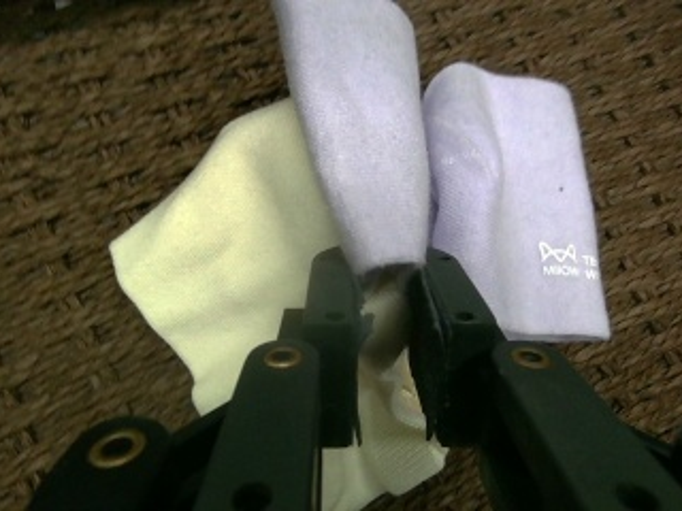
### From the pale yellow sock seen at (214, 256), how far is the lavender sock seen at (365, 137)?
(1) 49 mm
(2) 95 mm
1

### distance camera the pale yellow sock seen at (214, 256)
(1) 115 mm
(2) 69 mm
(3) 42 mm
1

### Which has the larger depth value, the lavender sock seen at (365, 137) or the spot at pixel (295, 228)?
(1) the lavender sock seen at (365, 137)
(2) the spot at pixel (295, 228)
2

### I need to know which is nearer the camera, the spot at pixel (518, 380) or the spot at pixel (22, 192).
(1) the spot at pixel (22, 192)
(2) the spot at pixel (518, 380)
2

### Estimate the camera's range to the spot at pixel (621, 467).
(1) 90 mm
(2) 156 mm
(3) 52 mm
3

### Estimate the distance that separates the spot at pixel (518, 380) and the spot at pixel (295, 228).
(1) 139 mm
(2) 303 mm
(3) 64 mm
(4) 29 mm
3

